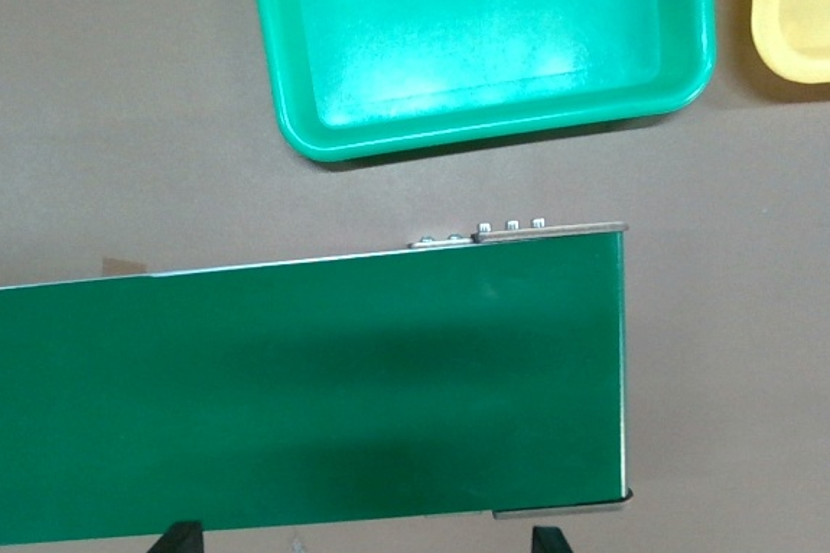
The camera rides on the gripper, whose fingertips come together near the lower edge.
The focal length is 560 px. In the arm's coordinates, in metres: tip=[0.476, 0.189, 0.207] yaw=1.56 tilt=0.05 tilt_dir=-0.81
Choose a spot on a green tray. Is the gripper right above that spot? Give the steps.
Green tray: at (378, 68)
Where the gripper would land: (395, 408)
Error right in the picture ≈ -0.010 m
Error up in the picture ≈ 0.196 m
Picture right, in the arm's axes = (cos(yaw), sin(yaw)) = (cos(1.56), sin(1.56)) = (0.011, 1.000)
Picture up, in the arm's axes = (-sin(yaw), cos(yaw)) = (-1.000, 0.011)
Move = error right * picture right + error up * picture up = -0.010 * (0.011, 1.000) + 0.196 * (-1.000, 0.011) = (-0.196, -0.008) m
Goal = tip + move = (0.476, 0.189) + (-0.196, -0.008) = (0.280, 0.181) m
Length of the move = sqrt((-0.196)^2 + (-0.008)^2) = 0.196 m
Lined up (within 0.02 m)? 0.196 >= 0.02, so no
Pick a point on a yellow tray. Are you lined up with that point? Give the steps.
Yellow tray: at (807, 31)
Where the gripper would land: (395, 408)
Error right in the picture ≈ 0.246 m
Error up in the picture ≈ 0.214 m
Picture right, in the arm's axes = (cos(yaw), sin(yaw)) = (cos(1.56), sin(1.56)) = (0.011, 1.000)
Picture up, in the arm's axes = (-sin(yaw), cos(yaw)) = (-1.000, 0.011)
Move = error right * picture right + error up * picture up = 0.246 * (0.011, 1.000) + 0.214 * (-1.000, 0.011) = (-0.211, 0.248) m
Goal = tip + move = (0.476, 0.189) + (-0.211, 0.248) = (0.265, 0.437) m
Length of the move = sqrt((-0.211)^2 + 0.248^2) = 0.326 m
Lined up (within 0.02 m)? 0.326 >= 0.02, so no
